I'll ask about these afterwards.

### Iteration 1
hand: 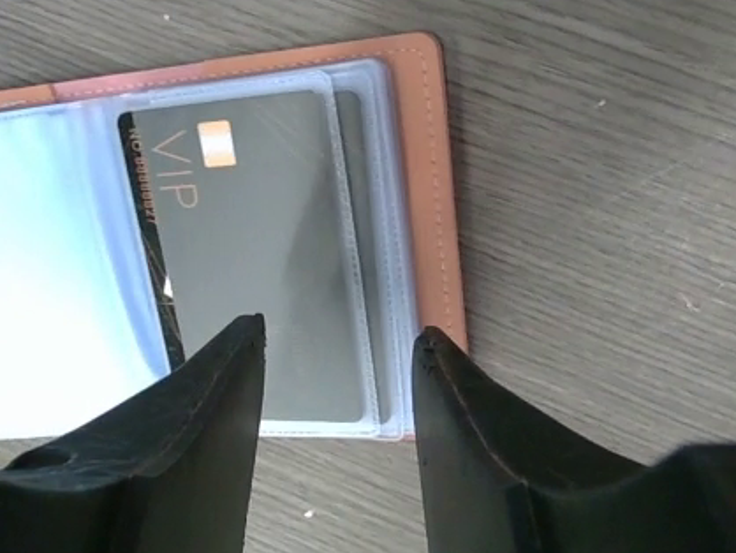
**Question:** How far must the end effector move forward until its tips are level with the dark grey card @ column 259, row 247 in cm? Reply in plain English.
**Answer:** Around 3.0 centimeters forward.

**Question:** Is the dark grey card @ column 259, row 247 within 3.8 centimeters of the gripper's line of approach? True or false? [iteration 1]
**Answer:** true


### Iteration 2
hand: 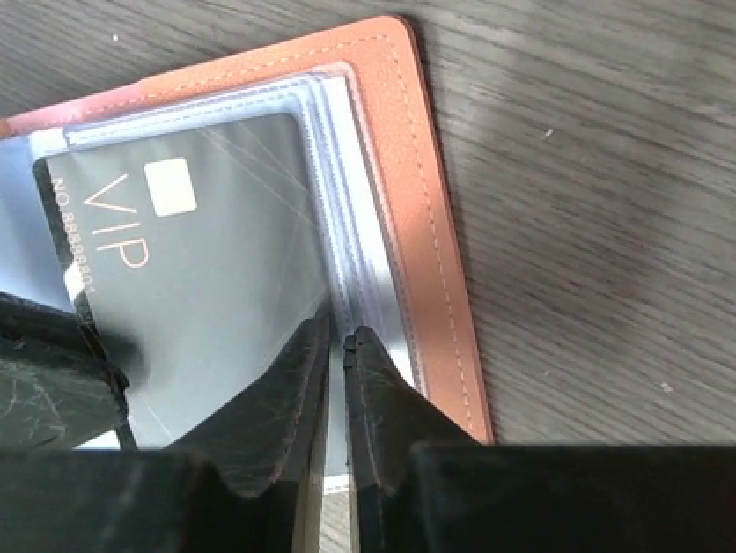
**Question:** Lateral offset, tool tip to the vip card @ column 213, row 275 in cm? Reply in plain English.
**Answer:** 2.7 centimeters left to line up with the vip card @ column 213, row 275.

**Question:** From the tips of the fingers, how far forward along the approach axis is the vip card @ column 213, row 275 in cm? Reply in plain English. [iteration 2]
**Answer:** That'd be 1.1 centimeters.

